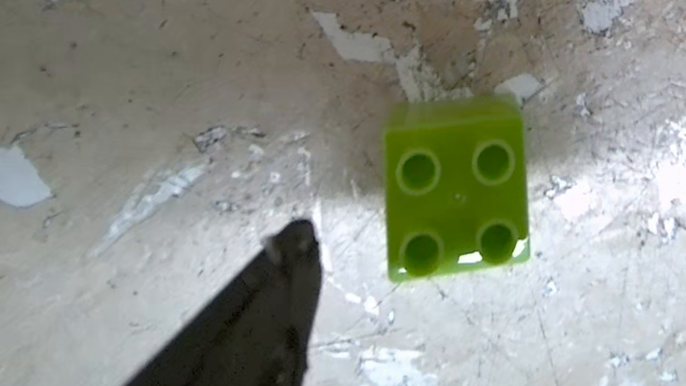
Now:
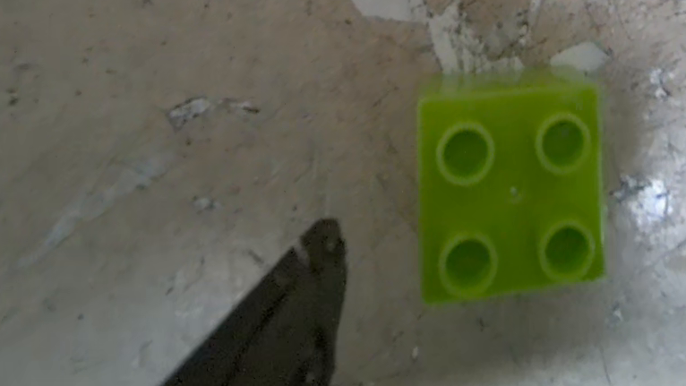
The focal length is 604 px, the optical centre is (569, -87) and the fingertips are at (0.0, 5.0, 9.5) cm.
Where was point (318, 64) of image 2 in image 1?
[309, 98]
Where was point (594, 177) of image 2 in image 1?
[521, 185]
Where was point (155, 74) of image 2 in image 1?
[183, 110]
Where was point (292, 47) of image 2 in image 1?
[288, 85]
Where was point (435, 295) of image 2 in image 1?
[397, 276]
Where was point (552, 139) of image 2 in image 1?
[485, 159]
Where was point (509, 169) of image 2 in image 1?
[452, 182]
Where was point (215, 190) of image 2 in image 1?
[232, 196]
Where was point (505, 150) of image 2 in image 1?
[448, 168]
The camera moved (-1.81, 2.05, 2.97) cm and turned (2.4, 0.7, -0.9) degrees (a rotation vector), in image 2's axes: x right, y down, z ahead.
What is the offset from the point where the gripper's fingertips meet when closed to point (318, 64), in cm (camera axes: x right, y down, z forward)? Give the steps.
Same point in image 1: (309, 98)
Lens distortion: small, but non-square pixels can throw off triangulation
Estimated depth ≈ 11.6 cm
Right of the camera ≈ -4.8 cm
Down from the camera ≈ 2.7 cm
Offset = (right, down, depth) - fingertips = (-4.8, 2.7, 11.6) - (0.0, 5.0, 9.5) = (-4.8, -2.3, 2.1) cm
Between the fingers? no
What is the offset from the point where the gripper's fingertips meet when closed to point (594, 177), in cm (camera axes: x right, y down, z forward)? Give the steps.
Same point in image 1: (521, 185)
Lens distortion: small
With the camera's turn undone = (521, 185) rotated by (-2.4, -0.7, 0.9) degrees = (508, 215)
Parallax in x = 508 - 594 = -86 px
Pixels from centre = 508 - 569 = -61 px
Depth = (focal length * move right - pixels from centre * move ahead) / parallax = (604 * (-1.81) - (-61) * 2.97) / (-86) = (-1093.24 - (-181.17)) / (-86) = -912.07 / (-86) = 10.6 cm
Right of the camera ≈ 0.4 cm
Down from the camera ≈ 4.3 cm
Offset = (right, down, depth) - fingertips = (0.4, 4.3, 10.6) - (0.0, 5.0, 9.5) = (0.4, -0.7, 1.1) cm
Between the fingers? maybe
